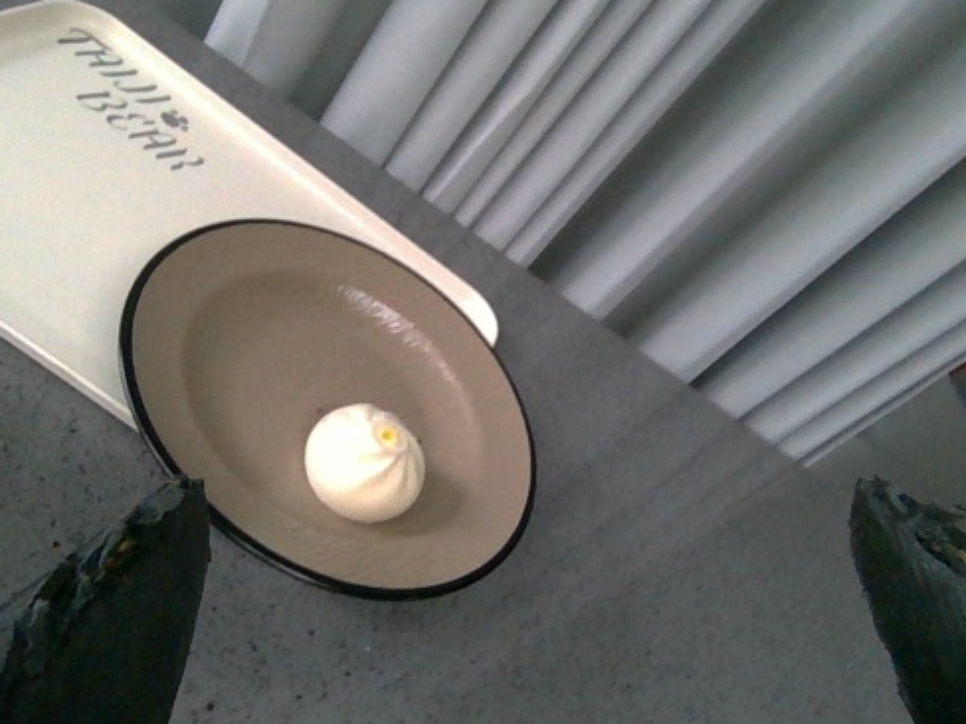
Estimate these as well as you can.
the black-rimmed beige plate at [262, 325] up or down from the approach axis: down
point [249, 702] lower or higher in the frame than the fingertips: lower
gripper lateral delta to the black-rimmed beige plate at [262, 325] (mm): left: 109
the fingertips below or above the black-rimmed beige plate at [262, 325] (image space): below
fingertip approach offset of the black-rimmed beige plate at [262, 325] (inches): 11.3
